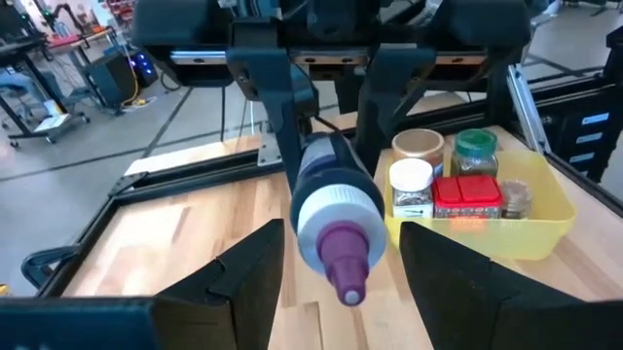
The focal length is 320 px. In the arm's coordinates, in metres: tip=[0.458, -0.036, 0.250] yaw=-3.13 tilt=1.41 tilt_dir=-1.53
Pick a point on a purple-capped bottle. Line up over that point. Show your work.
Purple-capped bottle: at (336, 209)
Going straight down, the gripper lands at: (343, 232)
Error right in the picture ≈ 0.000 m
Error up in the picture ≈ -0.009 m (as if seen from straight overhead; perspective puts the point's pixel above the landing spot)
Picture right, in the arm's axes = (cos(yaw), sin(yaw)) = (cos(-3.13), sin(-3.13)) = (-1.000, -0.012)
Picture up, in the arm's axes = (-sin(yaw), cos(yaw)) = (0.012, -1.000)
Move = error right · picture right + error up · picture up = 0.000 · (-1.000, -0.012) + (-0.009) · (0.012, -1.000) = (0.000, 0.009) m
Target = tip + move = (0.458, -0.036) + (0.000, 0.009) = (0.458, -0.027) m
Length of the move = √(0.000² + 0.009²) = 0.009 m
Lined up to begin with (within 0.02 m)? 0.009 < 0.02, so yes
